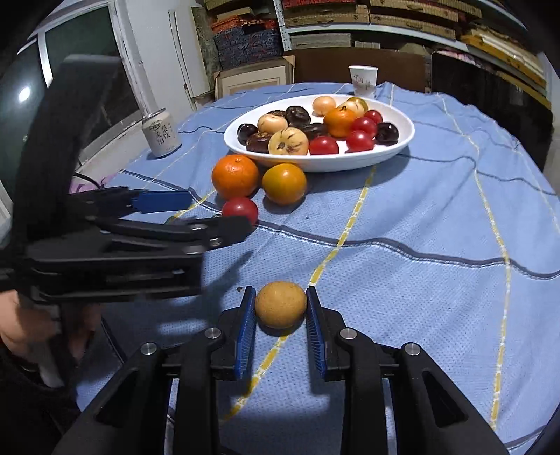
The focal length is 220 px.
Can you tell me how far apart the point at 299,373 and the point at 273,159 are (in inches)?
6.75

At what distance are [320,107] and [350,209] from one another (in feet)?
0.757

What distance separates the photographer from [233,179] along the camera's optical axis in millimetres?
190

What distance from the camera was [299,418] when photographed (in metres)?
0.083

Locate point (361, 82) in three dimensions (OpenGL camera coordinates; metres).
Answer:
(0.191, 0.373, -0.391)

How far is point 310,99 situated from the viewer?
1.087 ft

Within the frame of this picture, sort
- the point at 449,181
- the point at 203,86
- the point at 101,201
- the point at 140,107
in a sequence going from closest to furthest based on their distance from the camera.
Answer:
the point at 101,201, the point at 449,181, the point at 140,107, the point at 203,86

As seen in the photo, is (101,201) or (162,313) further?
(162,313)

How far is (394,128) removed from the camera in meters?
0.210

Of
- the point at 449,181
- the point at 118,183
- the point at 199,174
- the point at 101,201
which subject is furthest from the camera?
the point at 118,183

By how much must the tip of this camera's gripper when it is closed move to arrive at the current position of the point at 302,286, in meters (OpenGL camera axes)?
(0.013, 0.006, -0.008)

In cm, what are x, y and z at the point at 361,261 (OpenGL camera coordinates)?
(5.5, -1.6, -14.0)

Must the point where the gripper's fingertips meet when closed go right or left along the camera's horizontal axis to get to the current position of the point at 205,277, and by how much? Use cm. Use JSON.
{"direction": "left", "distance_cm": 5.9}

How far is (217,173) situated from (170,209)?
0.186ft

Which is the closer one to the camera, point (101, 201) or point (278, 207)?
point (101, 201)

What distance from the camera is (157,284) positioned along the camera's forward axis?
7.8 cm

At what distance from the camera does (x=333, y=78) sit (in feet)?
3.416

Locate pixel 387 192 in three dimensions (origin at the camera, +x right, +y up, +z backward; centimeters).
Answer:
(10.3, 4.5, -18.8)

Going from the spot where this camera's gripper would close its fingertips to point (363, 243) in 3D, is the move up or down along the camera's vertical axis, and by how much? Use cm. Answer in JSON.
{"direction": "up", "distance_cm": 3.3}

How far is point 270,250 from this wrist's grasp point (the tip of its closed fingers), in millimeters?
46

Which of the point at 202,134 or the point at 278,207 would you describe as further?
the point at 202,134

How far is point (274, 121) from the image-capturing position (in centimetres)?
25.1

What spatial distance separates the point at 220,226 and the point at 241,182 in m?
0.087

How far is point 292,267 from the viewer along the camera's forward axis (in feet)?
0.496

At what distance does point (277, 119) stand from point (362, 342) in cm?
26.9

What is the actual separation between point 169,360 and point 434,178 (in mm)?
265

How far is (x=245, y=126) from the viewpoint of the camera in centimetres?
25.9
